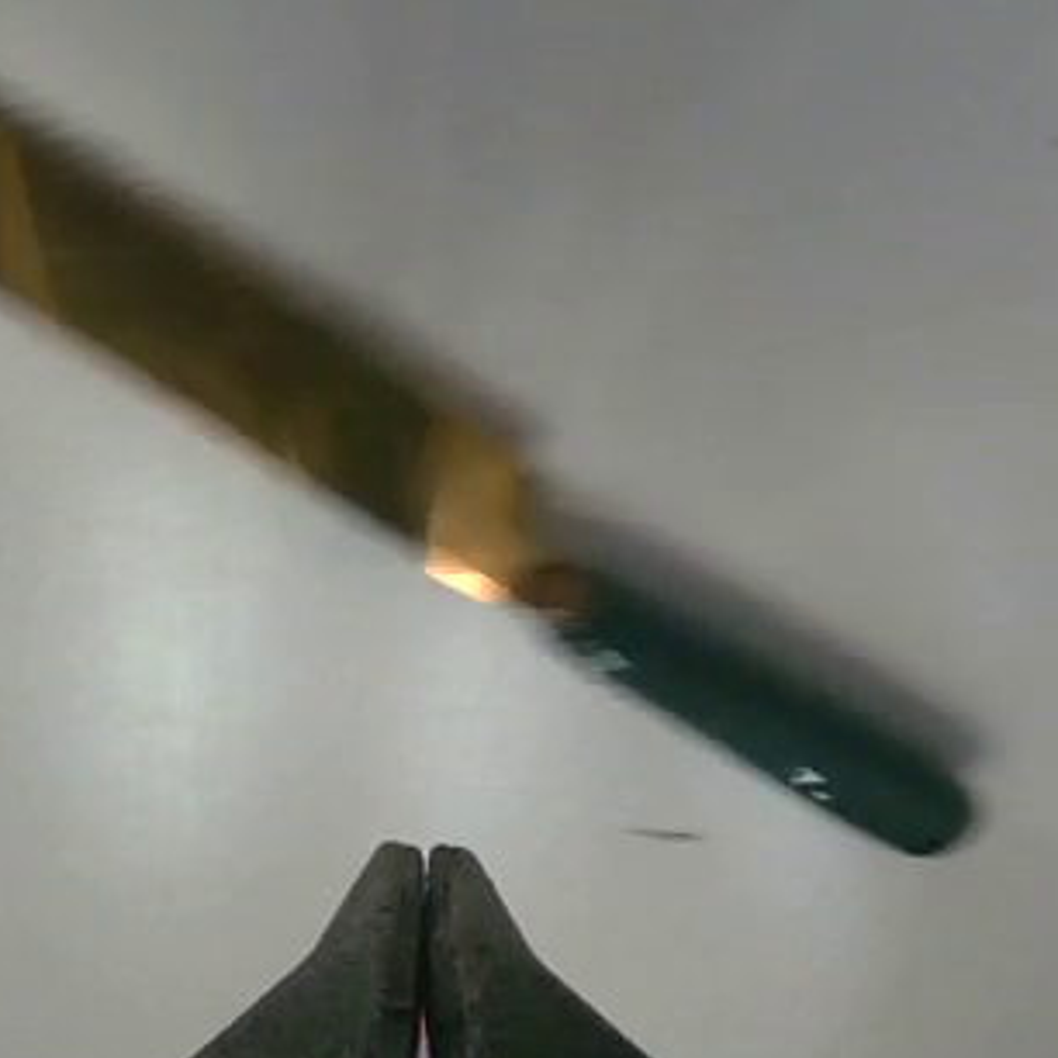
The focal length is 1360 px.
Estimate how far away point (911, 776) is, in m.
0.188
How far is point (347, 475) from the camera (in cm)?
14.4
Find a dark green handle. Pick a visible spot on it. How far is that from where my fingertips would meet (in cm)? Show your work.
Where the fingertips would meet: at (419, 864), depth ~ 14.9 cm
Dark green handle: at (821, 748), depth ~ 18.0 cm
Ahead = object depth - fingertip depth = 18.0 - 14.9 = 3.1 cm
Right of the fingertips ~ 5.3 cm
Down from the fingertips ~ -1.2 cm
Total distance = sqrt(ahead**2 + right**2 + down**2) = sqrt(3.1**2 + 5.3**2 + (-1.2)**2) = 6.3 cm
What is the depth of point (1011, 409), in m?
0.142
